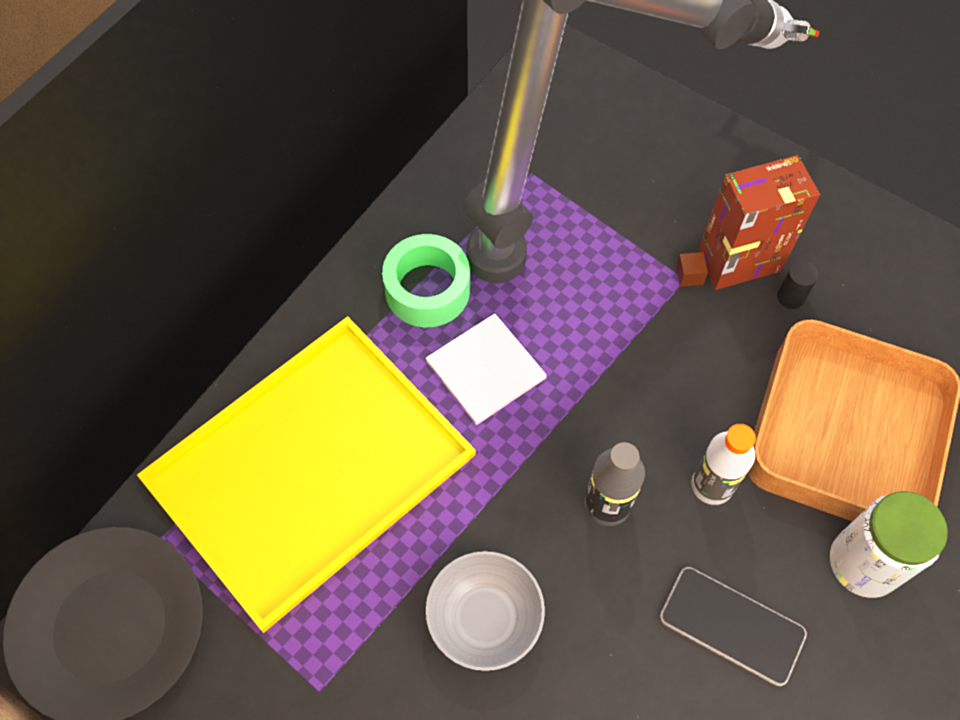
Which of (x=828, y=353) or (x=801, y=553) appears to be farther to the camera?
(x=828, y=353)

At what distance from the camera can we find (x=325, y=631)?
119.3 cm

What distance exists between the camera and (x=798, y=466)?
128.0 centimetres

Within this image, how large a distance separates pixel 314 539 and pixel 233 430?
174 mm

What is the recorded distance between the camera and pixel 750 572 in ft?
4.022

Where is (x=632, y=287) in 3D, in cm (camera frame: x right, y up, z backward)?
(19.9, 9.5, -139.1)

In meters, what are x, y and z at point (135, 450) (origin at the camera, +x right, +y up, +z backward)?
(-0.506, -0.133, -1.562)

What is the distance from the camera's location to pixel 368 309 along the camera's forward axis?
1374 mm

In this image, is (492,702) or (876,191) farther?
(876,191)

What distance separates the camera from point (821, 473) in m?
1.276

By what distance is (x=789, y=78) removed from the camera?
2.353m

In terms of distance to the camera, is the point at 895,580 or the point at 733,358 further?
the point at 733,358

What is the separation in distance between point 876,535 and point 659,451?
28.0cm

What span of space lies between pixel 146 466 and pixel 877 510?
32.81 inches

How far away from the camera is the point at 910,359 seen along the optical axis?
4.293 feet

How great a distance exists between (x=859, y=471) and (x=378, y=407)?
58.7 cm

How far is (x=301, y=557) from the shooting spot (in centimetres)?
122.7
